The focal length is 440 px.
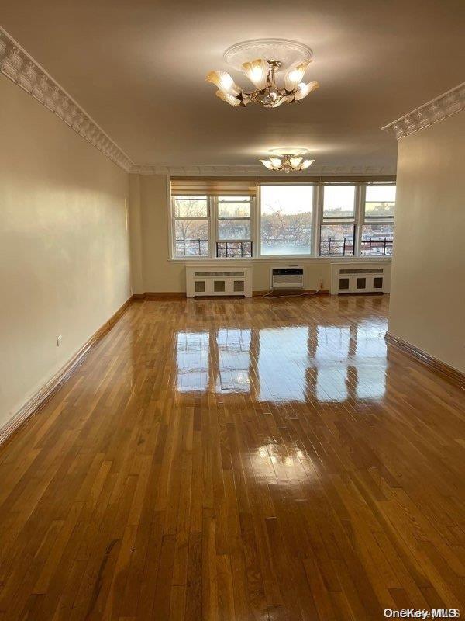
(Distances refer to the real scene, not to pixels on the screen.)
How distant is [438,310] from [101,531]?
3.91m

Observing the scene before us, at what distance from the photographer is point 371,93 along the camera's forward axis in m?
4.16

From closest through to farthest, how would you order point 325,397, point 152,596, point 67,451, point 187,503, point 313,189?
point 152,596
point 187,503
point 67,451
point 325,397
point 313,189

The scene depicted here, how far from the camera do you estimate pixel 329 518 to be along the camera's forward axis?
223 cm

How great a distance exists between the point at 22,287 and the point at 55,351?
36.8 inches

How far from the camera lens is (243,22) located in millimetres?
2703

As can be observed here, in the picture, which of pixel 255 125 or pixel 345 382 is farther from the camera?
pixel 255 125

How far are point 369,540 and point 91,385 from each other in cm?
292

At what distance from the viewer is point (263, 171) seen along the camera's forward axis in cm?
938

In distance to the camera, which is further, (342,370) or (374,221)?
(374,221)

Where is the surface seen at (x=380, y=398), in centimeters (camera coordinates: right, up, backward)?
(130, -77, -385)

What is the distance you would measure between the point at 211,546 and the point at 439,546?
1.05 metres

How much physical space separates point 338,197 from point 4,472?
8712 mm

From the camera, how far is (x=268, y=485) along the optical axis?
2.52 m

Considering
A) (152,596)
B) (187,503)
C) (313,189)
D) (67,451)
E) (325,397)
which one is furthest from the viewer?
(313,189)

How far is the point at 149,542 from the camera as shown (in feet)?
6.79

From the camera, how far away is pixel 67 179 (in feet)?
15.2

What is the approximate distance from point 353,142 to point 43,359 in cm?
522

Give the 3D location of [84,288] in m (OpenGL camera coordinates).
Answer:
(-1.78, 0.27, -5.30)

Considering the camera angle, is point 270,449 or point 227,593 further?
point 270,449

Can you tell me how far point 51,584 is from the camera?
5.98ft

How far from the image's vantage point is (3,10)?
2506 millimetres

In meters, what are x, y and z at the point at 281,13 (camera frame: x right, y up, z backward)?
(0.29, 1.74, -2.58)
